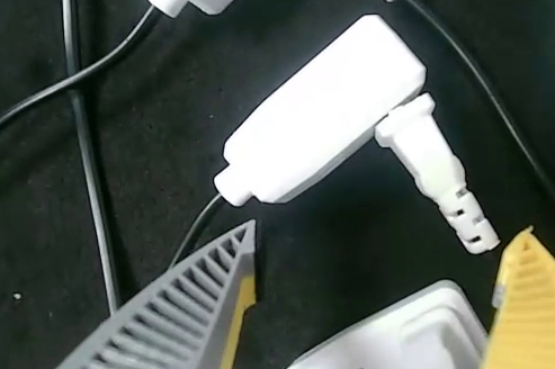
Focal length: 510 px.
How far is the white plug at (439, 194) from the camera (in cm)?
12.3
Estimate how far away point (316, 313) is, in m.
0.137
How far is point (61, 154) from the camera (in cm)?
16.5
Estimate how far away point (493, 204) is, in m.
0.128
